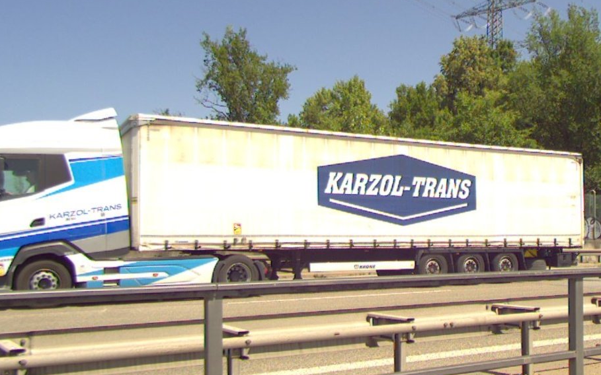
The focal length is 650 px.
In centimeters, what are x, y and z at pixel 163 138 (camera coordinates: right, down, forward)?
(-296, -101, 1488)

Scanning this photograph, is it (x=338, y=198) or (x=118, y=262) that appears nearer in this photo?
(x=118, y=262)

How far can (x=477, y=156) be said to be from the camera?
18464 millimetres

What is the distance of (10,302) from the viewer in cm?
1331

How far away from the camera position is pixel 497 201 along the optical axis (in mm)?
18653

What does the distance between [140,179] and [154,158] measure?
0.54m

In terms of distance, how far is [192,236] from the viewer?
49.1ft

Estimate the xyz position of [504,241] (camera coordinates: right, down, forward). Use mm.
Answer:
(5971, 1516, 18439)

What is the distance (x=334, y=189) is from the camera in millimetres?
16447

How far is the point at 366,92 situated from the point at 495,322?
5049cm

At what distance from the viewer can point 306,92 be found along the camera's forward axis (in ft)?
180

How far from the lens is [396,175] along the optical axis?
17237 millimetres

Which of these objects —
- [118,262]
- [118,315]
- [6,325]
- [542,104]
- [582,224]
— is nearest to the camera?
[6,325]

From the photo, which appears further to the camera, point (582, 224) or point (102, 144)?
point (582, 224)

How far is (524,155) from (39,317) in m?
14.0

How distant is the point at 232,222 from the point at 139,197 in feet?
6.87

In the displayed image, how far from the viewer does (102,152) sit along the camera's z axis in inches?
567

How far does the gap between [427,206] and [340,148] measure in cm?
302

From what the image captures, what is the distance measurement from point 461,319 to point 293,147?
424 inches

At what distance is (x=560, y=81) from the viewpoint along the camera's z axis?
117 ft

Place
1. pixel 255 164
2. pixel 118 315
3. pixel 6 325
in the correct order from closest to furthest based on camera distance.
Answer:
pixel 6 325, pixel 118 315, pixel 255 164

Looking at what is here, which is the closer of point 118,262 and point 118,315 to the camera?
point 118,315

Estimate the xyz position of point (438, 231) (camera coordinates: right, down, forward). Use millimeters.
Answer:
(3821, 1168, 17596)
